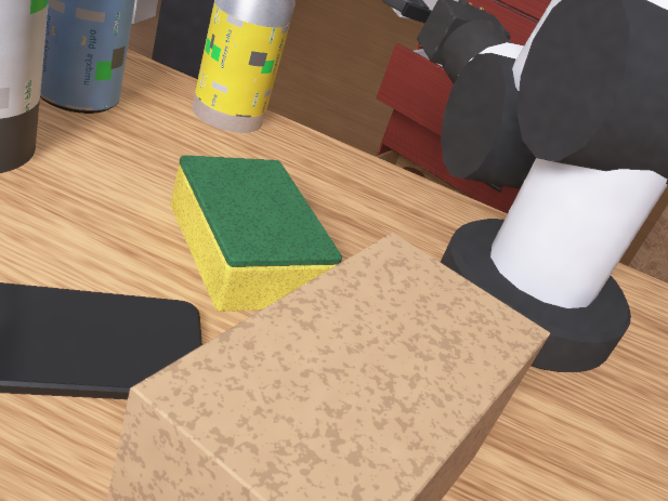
If I'm looking through this camera, how far away is the sponge @ (248,229) (cm)?
43.4cm
Distance of the phone @ (27,339) relative to the spot at (335,232) (cm)?
24.0cm
Could you estimate how far the phone @ (27,339) is from the camera (cm)?
35.9cm
How far does the camera sit from the spot at (335,232) (cm)?
53.8cm
Camera distance of the spot at (296,216) (cm)?
46.2cm
Distance of the spot at (410,62) from camera < 230cm? Reply YES or NO.
YES
Ranking the spot at (131,392) and the spot at (37,425) by distance from the camera, which comes out farther?
the spot at (37,425)
Quick one: depth of the spot at (402,280) (cm)?
34.4cm
